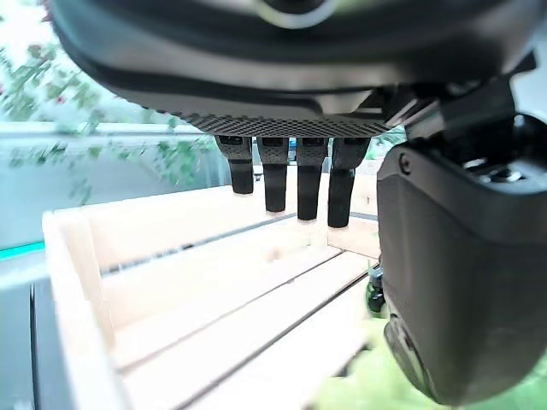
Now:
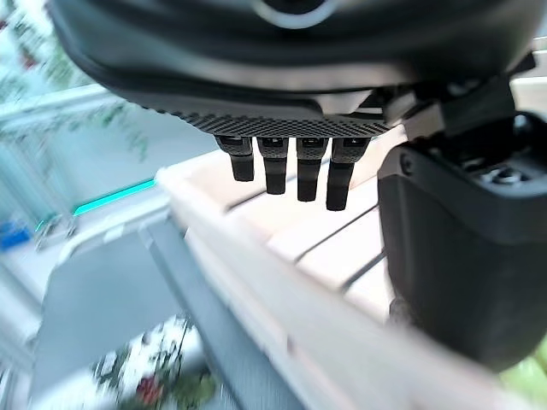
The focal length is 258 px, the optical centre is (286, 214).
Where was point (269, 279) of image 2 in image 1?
[98, 341]
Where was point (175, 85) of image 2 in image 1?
on the gripper
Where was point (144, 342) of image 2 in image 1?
out of view
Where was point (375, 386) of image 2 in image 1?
out of view
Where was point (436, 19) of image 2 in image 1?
on the gripper
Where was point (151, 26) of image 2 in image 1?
on the gripper
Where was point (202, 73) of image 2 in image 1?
on the gripper
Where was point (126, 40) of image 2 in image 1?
on the gripper
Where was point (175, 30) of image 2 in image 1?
on the gripper
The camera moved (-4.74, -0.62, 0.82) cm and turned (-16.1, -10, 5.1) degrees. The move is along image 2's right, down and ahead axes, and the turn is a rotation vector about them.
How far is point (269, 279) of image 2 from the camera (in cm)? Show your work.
In image 1: (98, 341)
Lens distortion: small
Without the rotation = (98, 341) rotated by (16.1, 10, -5.1) degrees = (179, 264)
Disparity in x = 179 - 269 = -90 px
Pixels from centre = 179 - 286 = -107 px
Depth = (focal length · move right - pixels from centre · move ahead) / disparity = (258 · (-4.74) - (-107) · 0.82) / (-90) = (-1222.92 - (-87.74)) / (-90) = -1135.18 / (-90) = 12.6 cm
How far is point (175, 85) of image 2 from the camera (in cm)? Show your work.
In image 1: it moves with the camera, so can't triangulate
Estimated depth ≈ 5.2 cm
